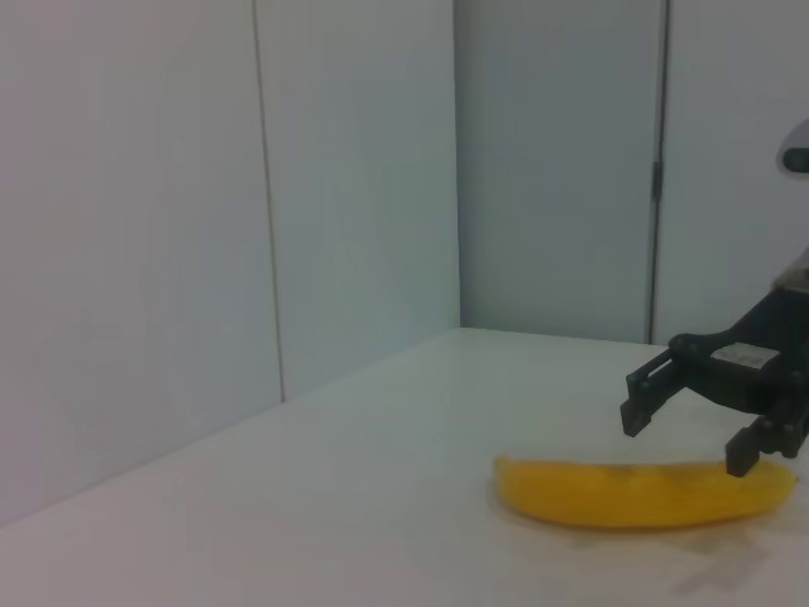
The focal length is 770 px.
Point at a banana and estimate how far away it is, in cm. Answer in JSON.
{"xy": [647, 496], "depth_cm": 44.8}
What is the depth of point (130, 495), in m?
0.527
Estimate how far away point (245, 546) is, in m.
0.450
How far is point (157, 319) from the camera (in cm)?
57.2
